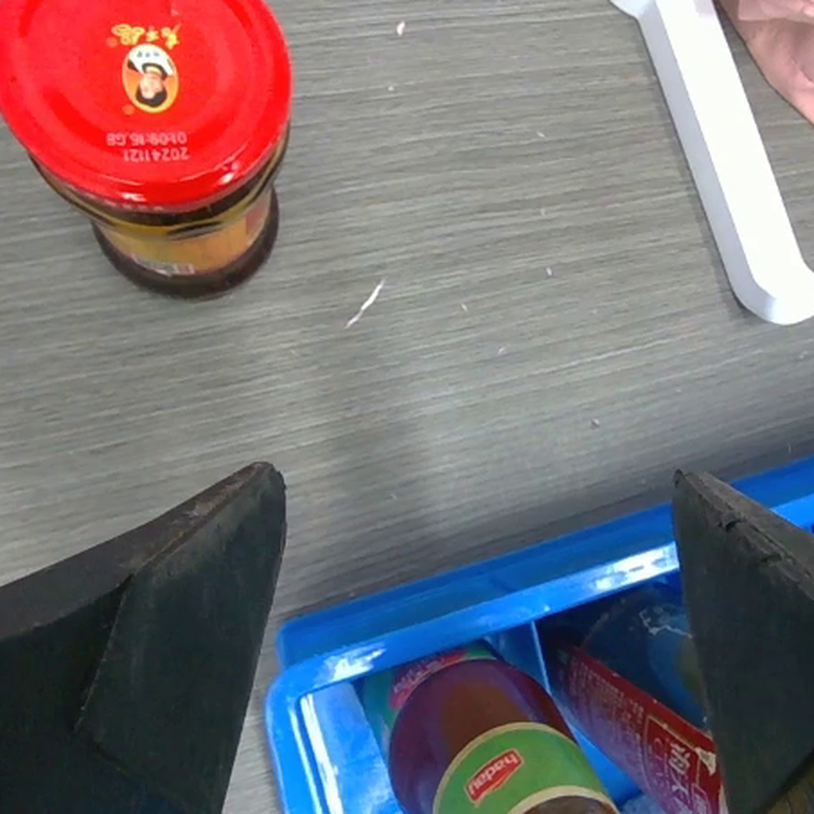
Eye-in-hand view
Question: Determine whether the red-lidded jar @ (139, 115) is positioned to the right of the gripper in the frame. Answer in JSON.
Answer: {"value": false}

Question: Please tell me the depth of the red-lidded jar @ (139, 115) as seen from the camera. [centimetres] Answer in JSON.
Answer: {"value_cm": 17.6}

